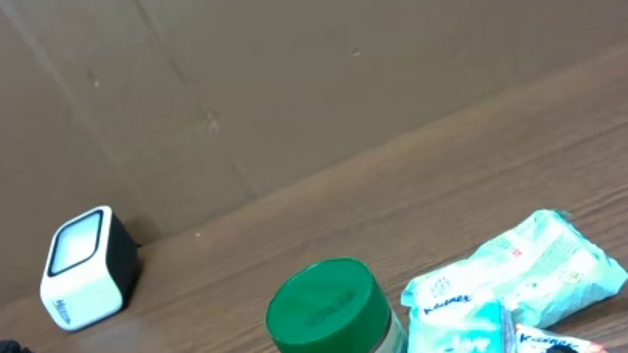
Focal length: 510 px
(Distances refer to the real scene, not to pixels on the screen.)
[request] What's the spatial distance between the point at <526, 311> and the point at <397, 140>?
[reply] 0.348 m
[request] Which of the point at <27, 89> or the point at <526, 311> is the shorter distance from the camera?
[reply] the point at <526, 311>
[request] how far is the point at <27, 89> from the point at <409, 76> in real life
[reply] 0.466 m
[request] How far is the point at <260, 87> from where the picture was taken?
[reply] 0.603 m
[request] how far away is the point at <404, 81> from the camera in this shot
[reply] 0.595 m
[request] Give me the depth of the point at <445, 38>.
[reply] 0.574 m
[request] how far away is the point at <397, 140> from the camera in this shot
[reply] 0.617 m
